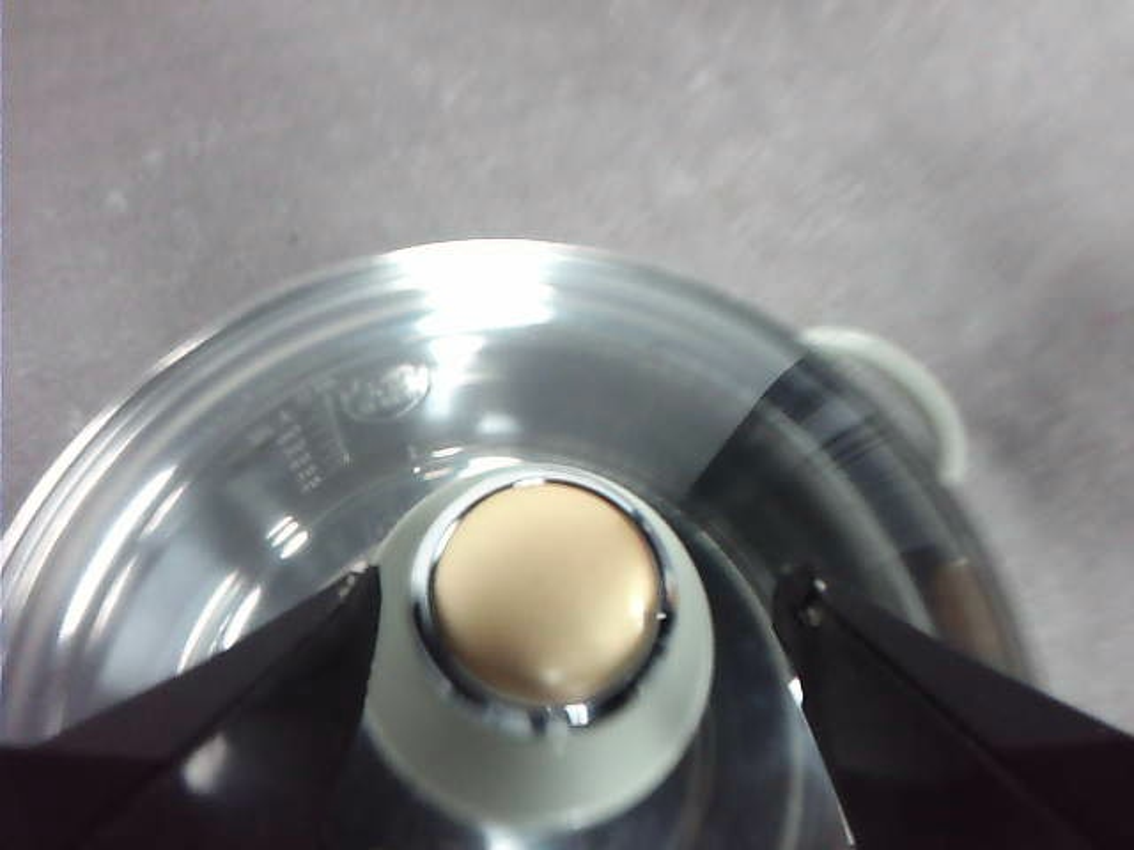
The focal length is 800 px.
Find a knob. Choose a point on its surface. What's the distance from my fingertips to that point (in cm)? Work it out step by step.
Where the fingertips would meet: at (579, 588), depth ≈ 13.3 cm
Knob: at (546, 611), depth ≈ 13.7 cm
Ahead = object depth - fingertip depth = 13.7 - 13.3 = 0.4 cm
Right of the fingertips ≈ -0.6 cm
Down from the fingertips ≈ 0.5 cm
Distance = sqrt(ahead^2 + right^2 + down^2) = sqrt(0.4^2 + (-0.6)^2 + 0.5^2) = 0.9 cm
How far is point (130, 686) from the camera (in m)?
0.201
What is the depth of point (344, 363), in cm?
23.0
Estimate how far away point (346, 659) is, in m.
0.115
